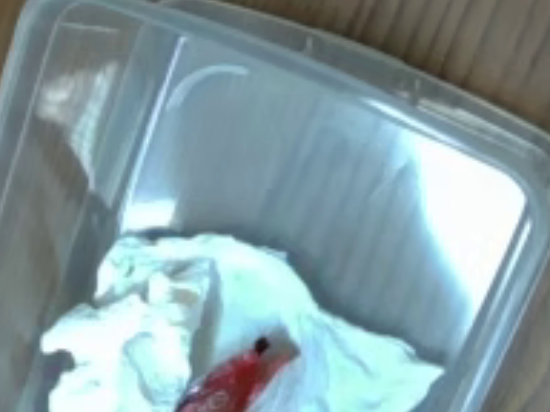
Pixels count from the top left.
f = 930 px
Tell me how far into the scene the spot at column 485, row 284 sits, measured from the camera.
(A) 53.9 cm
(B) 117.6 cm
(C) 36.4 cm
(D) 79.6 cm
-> C
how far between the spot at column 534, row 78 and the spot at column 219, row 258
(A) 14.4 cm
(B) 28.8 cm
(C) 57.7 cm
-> A
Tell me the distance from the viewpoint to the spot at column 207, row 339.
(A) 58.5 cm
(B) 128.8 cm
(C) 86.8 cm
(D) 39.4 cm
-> D
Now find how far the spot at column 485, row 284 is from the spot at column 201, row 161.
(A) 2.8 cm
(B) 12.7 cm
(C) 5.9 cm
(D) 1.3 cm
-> B
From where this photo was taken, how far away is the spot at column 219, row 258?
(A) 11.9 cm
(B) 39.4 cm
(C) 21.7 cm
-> B
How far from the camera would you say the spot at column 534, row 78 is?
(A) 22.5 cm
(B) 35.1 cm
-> B
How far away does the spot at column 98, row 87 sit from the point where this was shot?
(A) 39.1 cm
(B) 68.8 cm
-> A
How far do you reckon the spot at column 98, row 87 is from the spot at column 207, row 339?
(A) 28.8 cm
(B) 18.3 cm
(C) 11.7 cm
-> C
